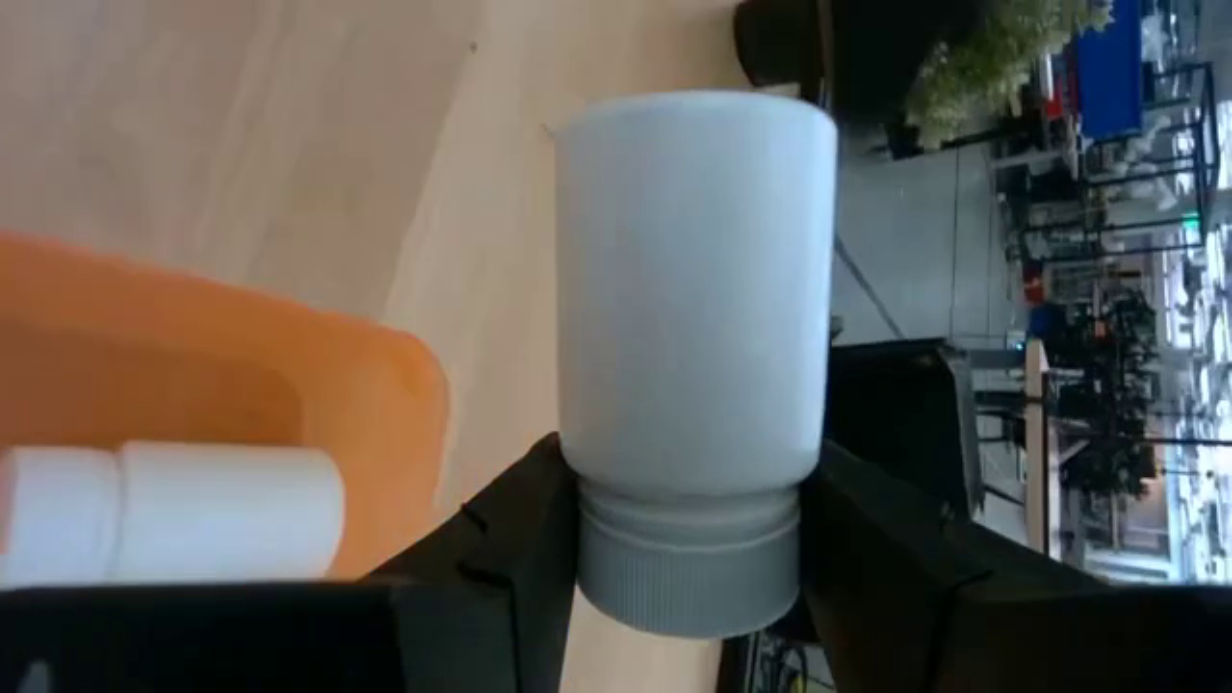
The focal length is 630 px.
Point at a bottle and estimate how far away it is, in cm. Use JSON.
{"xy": [695, 172], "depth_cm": 7.2}
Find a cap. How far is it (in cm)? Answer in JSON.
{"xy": [686, 559], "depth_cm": 8.0}
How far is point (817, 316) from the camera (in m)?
0.08
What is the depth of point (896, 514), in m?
0.07
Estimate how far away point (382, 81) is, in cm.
23.3
